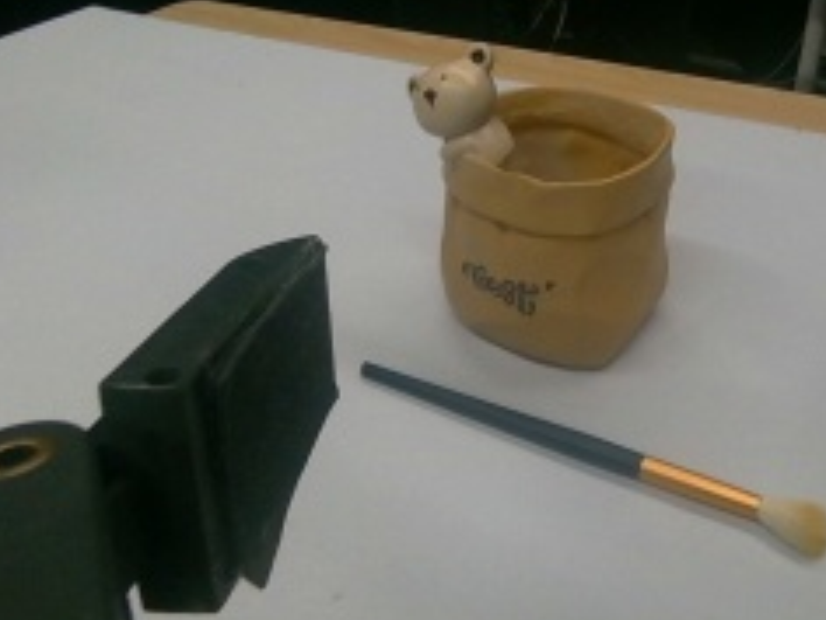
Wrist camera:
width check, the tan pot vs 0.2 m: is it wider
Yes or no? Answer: No.
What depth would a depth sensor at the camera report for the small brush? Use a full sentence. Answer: The z-distance from the camera to the small brush is 0.232 m.
